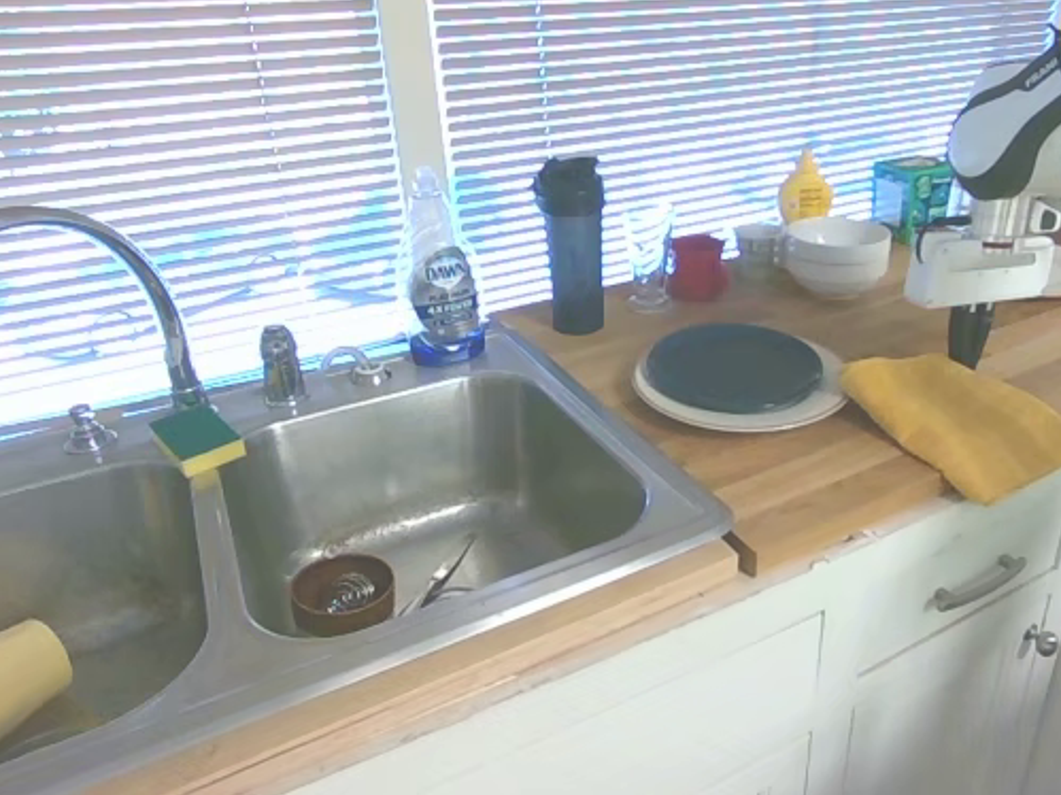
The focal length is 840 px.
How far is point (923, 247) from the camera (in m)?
0.892
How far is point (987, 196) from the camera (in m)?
0.789
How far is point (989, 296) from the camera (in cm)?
94.0
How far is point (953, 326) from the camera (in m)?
0.964
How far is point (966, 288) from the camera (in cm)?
91.8
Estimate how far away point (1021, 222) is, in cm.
89.1
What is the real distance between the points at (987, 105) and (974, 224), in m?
0.166
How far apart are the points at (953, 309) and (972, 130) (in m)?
0.244
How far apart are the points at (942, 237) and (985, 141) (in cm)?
15.0
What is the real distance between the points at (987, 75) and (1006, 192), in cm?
16.8
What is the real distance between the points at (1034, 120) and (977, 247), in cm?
20.4
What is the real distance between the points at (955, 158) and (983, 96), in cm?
5.8
